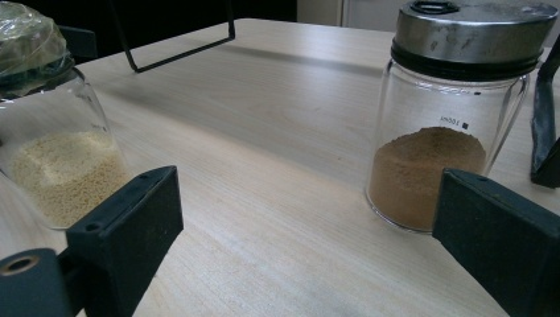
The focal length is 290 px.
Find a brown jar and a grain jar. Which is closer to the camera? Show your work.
Brown jar: pixel (448, 132), depth ≈ 12.0 cm
Grain jar: pixel (53, 152), depth ≈ 14.8 cm
Comparison: 12.0 < 14.8
Closer: brown jar
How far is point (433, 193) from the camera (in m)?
0.140
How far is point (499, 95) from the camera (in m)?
0.109
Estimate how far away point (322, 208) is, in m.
0.180
